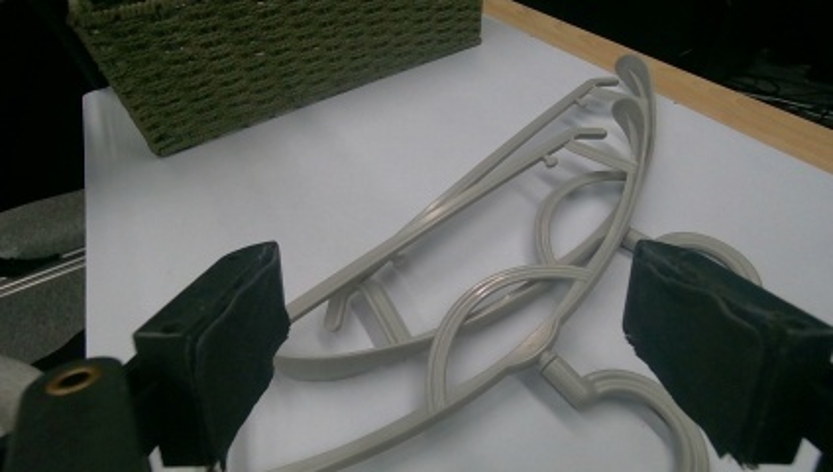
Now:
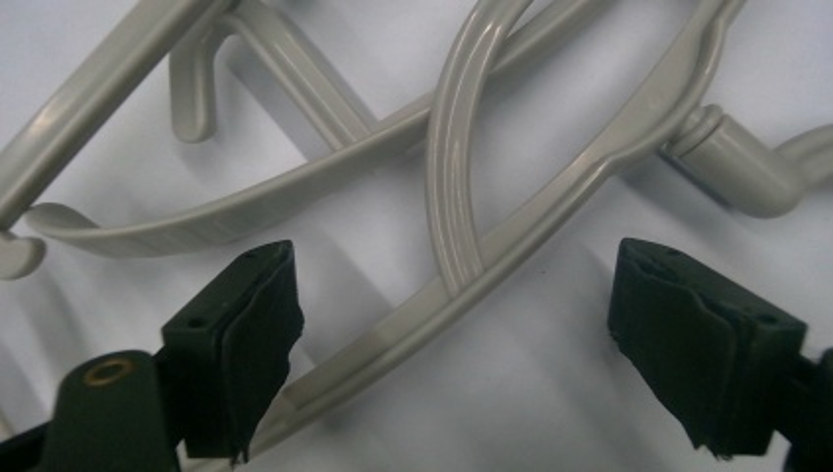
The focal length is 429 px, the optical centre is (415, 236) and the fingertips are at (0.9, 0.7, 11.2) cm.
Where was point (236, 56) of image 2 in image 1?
[355, 299]
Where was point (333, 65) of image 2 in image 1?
[398, 312]
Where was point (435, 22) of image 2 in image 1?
[446, 299]
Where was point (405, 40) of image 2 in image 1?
[431, 305]
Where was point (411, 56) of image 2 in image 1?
[432, 312]
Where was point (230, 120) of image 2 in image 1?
[345, 326]
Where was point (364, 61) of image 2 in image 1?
[412, 312]
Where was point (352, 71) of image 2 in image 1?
[406, 315]
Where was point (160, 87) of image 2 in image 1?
[323, 309]
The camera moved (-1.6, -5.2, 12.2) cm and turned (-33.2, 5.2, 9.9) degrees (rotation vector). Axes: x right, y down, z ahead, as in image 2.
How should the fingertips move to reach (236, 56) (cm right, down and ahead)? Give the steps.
Match in image 1: (355, 299)
Lens distortion: small
Corrected for the turn = (355, 299) rotated by (33.2, -5.2, -9.9) degrees = (297, 52)
Shift in x = 297 - 236 = 61 px
Pixels from centre = 297 - 415 = -118 px
Depth = (focal length · move right - pixels from centre · move ahead) / shift = (429 · (-1.6) - (-118) · 12.2) / 61 = (-686.4 - (-1439.6)) / 61 = 753.2 / 61 = 12.3 cm
Right of the camera = (x - centre x) · depth / focal length = (236 - 415) · 12.3 / 429 = -5.1 cm
Down from the camera = (y - centre y) · depth / focal length = (56 - 236) · 12.3 / 429 = -5.2 cm
From the fingertips = (right, down, depth) - fingertips = (-5.1, -5.2, 12.3) - (0.9, 0.7, 11.2) = (-6.0, -5.9, 1.1) cm
Is that point where the fingertips would close? no
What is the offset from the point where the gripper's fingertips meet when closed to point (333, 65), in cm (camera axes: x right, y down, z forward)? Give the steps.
Match in image 1: (398, 312)
Lens distortion: small, but there's too little parallax to triangulate reliably
Estimated depth ≈ 11.9 cm
Right of the camera = (x - centre x) · depth / focal length = (333 - 415) · 11.9 / 429 = -2.3 cm
Down from the camera = (y - centre y) · depth / focal length = (65 - 236) · 11.9 / 429 = -4.7 cm
From the fingertips = (right, down, depth) - fingertips = (-2.3, -4.7, 11.9) - (0.9, 0.7, 11.2) = (-3.2, -5.4, 0.7) cm
Is that point where the fingertips would close? no
